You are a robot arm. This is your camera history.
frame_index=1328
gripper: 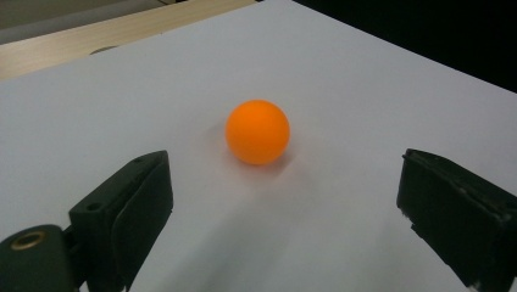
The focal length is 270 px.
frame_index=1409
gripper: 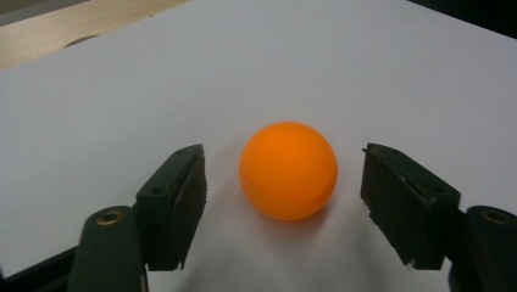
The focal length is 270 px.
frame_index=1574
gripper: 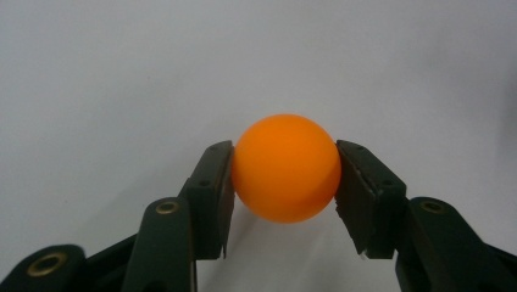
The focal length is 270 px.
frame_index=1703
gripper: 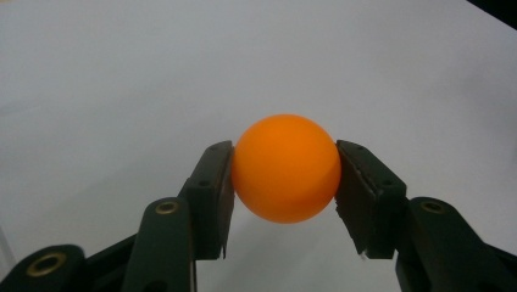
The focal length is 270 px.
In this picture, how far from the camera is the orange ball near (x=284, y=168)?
71 mm.
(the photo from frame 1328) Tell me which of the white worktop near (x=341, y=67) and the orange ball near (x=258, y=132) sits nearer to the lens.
The orange ball.
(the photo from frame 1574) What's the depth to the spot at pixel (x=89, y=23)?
192 mm.
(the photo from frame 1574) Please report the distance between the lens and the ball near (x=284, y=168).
70 mm.
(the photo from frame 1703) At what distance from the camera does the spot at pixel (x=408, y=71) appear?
287 mm.
